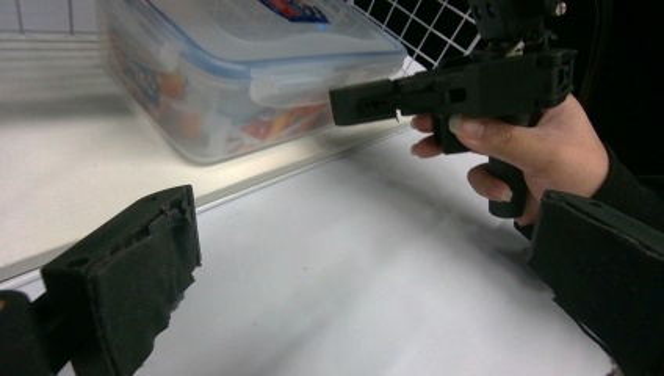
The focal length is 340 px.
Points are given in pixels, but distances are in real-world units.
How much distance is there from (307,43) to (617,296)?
194 mm

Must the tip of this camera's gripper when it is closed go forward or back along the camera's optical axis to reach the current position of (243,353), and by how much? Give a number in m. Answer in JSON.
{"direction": "forward", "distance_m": 0.040}

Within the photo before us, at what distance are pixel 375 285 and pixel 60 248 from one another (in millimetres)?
158

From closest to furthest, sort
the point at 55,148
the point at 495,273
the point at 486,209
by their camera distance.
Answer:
the point at 55,148, the point at 495,273, the point at 486,209

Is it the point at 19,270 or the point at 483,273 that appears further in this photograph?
the point at 483,273

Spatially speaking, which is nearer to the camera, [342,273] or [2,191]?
[2,191]

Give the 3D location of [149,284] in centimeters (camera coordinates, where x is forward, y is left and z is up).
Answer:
(6.6, 3.5, -1.9)

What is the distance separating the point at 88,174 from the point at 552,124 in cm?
25.9

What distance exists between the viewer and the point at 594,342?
0.252 m

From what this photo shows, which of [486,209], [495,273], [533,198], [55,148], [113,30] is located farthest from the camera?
[486,209]

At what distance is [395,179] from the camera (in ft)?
0.970

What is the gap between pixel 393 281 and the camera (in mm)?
217

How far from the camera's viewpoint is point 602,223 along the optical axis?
7.1 cm

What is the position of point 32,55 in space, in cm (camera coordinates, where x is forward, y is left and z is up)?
(20.7, 18.4, 8.2)

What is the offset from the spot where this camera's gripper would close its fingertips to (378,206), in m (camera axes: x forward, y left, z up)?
(0.150, -0.025, -0.012)

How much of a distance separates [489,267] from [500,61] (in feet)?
0.521

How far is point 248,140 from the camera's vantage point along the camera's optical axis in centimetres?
21.0

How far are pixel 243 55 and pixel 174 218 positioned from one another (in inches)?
4.70

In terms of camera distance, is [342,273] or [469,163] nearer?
[342,273]

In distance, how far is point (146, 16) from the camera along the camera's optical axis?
167 mm

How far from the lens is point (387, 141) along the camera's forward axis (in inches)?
13.24

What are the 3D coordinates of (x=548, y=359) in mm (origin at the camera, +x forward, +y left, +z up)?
(223, -143, -113)

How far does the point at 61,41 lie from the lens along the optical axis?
0.227m

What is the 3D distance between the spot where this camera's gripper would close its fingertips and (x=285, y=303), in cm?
9.4

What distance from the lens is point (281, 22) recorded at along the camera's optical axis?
21.2 cm

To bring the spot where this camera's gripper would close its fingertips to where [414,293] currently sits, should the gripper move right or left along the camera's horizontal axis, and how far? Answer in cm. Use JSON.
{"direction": "right", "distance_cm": 4.2}
